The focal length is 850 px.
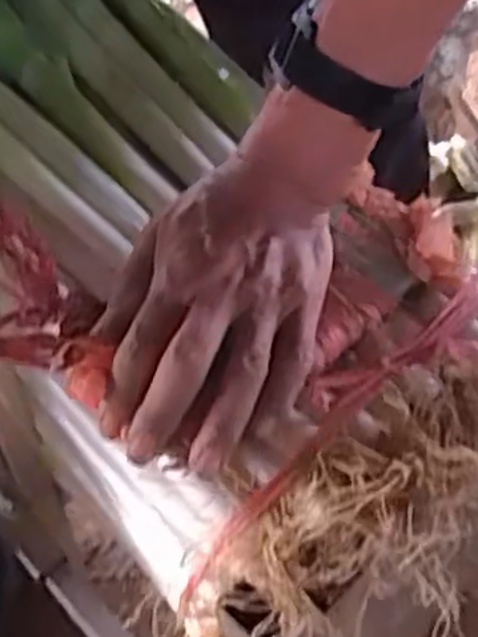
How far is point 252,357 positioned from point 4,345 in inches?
5.14

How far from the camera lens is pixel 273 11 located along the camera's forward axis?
24.76 inches

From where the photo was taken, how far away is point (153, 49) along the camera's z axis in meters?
0.62

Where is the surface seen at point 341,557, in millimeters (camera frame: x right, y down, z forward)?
(48, 111, 398)

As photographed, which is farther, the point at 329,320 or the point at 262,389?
the point at 329,320

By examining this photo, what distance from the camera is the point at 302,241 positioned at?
1.515 feet

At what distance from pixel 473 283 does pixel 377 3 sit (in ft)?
0.63

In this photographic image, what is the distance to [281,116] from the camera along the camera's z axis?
439 mm

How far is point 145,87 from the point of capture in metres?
0.60

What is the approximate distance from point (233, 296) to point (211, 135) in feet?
0.65

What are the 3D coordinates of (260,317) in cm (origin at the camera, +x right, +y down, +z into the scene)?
(1.1, -0.1, 42.6)

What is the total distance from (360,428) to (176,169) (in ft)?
0.74

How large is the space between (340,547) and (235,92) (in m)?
0.35

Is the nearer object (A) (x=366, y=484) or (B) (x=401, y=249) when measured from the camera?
(A) (x=366, y=484)

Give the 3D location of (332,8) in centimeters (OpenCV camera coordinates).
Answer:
(4.4, -14.7, 40.0)

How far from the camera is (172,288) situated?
1.399ft

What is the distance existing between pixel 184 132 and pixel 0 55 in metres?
0.14

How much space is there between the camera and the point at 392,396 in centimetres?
42.8

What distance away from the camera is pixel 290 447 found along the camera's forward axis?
43.6cm

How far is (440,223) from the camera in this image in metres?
0.50
